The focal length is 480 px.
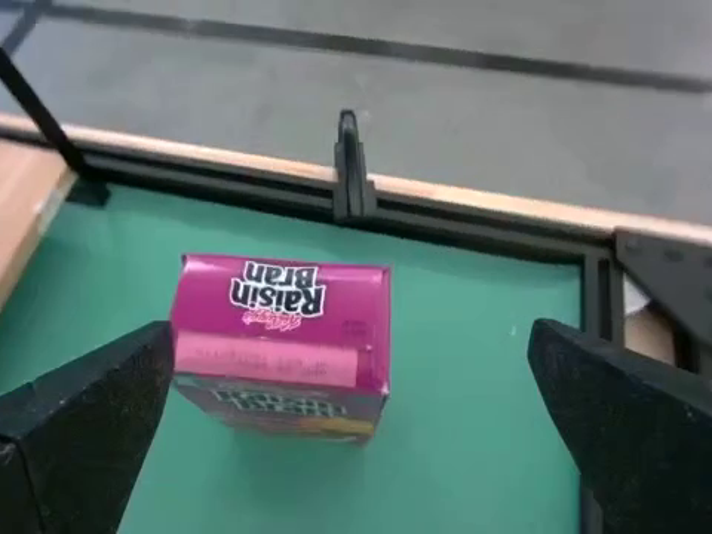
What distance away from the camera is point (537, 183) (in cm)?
131.2

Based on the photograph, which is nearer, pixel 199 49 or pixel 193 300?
pixel 193 300

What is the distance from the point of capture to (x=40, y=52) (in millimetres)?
1539

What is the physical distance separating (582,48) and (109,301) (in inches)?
64.63

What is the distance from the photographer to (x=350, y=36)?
60.68 inches

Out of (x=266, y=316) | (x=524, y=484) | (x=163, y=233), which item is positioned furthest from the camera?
(x=163, y=233)

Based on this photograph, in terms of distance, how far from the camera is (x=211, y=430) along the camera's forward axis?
0.821 ft

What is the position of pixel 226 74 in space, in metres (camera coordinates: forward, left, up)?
(1.494, 0.413, 0.609)

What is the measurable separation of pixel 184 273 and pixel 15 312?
7.90 inches

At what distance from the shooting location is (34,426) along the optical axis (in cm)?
5.9

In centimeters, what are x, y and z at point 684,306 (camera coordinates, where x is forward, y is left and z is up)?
(26.3, -17.1, -2.1)

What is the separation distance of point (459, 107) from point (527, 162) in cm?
25.8

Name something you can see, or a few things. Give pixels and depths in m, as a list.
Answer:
- pink Raisin Bran box (281, 344): 0.140 m

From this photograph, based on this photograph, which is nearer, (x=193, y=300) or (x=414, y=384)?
(x=193, y=300)

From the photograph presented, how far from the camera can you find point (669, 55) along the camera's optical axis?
4.934 feet

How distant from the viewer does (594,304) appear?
27.1 cm

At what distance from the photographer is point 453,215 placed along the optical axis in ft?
0.94
